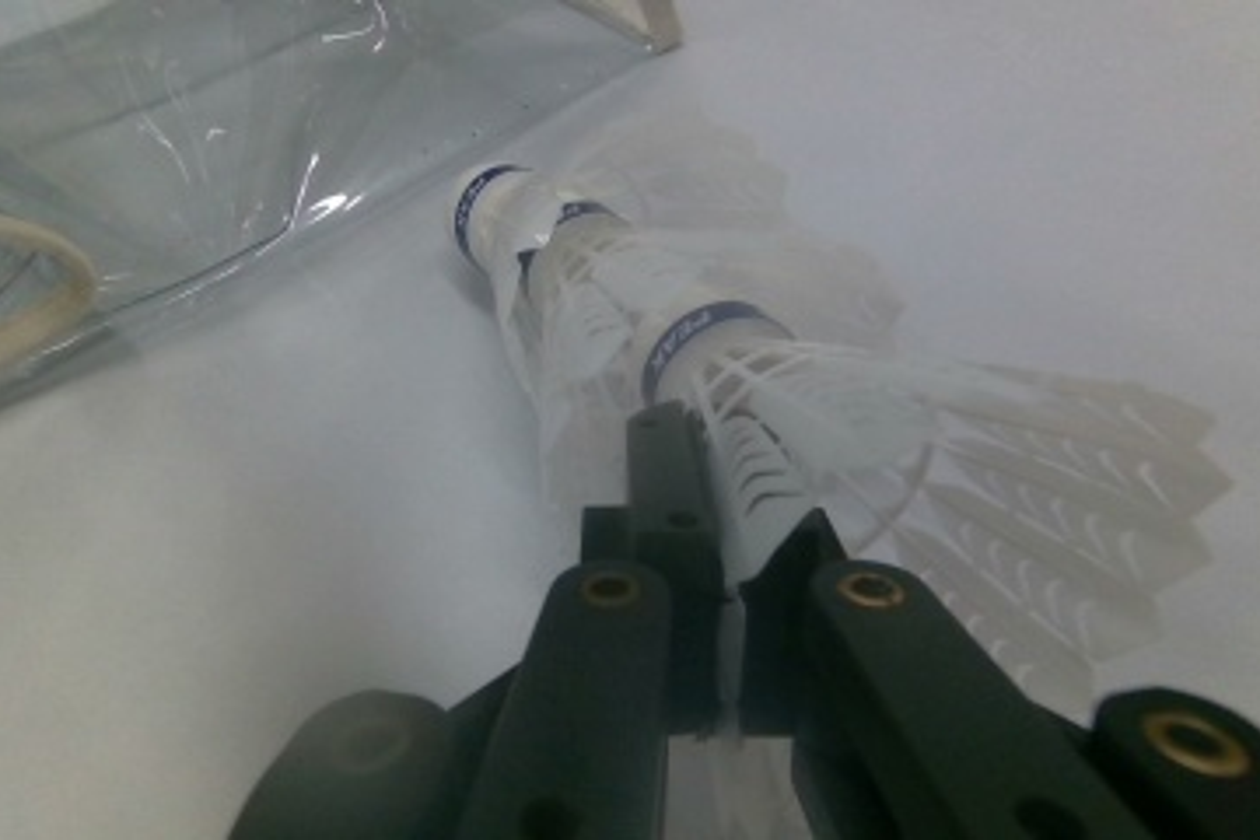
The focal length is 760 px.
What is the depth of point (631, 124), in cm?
22.2
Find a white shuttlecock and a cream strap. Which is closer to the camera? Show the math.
White shuttlecock: at (1020, 481), depth: about 11.2 cm
Cream strap: at (12, 341), depth: about 17.7 cm
Comparison: 11.2 < 17.7
Closer: white shuttlecock
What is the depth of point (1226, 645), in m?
0.120
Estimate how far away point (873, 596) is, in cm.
7.0
